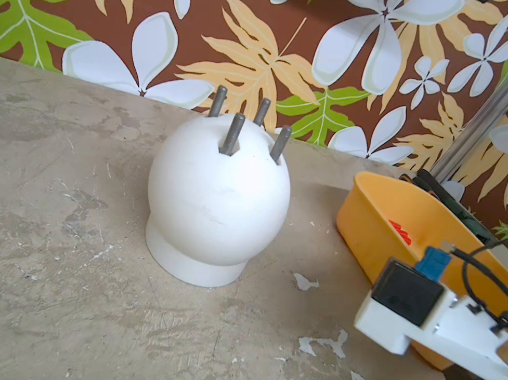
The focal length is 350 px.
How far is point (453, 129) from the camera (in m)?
0.795
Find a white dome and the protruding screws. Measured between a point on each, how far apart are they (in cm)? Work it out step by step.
White dome: at (214, 200), depth ≈ 24.1 cm
Protruding screws: at (237, 127), depth ≈ 24.0 cm
Gap in the image plane ≈ 4.9 cm
Depth gap = 24.1 - 24.0 = 0.1 cm
Total distance = √(gap in the image plane² + depth gap²) = √(4.9² + 0.1²) = 4.9 cm
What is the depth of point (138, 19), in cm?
49.0
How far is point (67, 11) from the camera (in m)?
0.462
